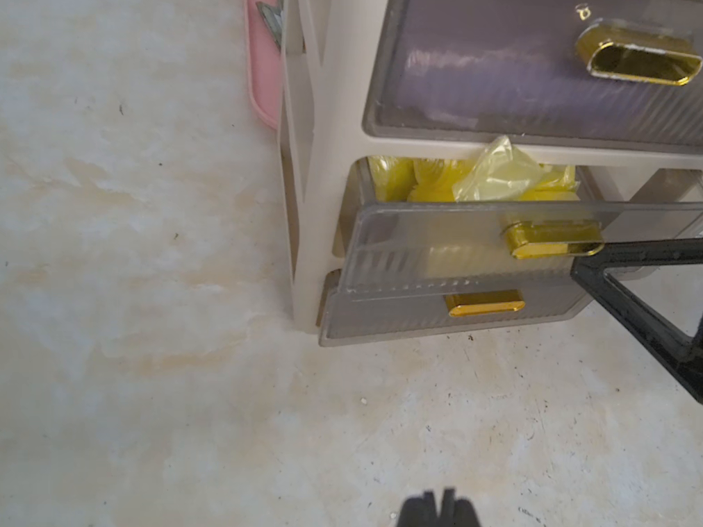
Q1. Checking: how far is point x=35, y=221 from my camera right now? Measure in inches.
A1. 12.3 in.

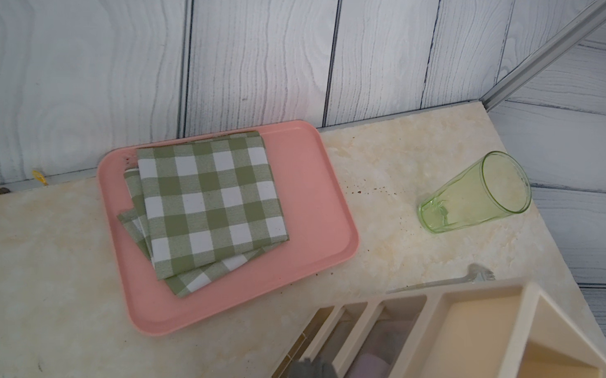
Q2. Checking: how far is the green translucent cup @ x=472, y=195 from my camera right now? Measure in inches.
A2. 14.3 in.

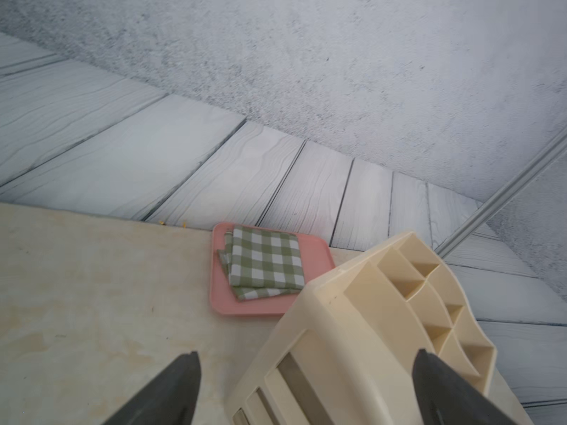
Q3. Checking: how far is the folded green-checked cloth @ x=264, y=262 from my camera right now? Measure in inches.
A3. 20.0 in.

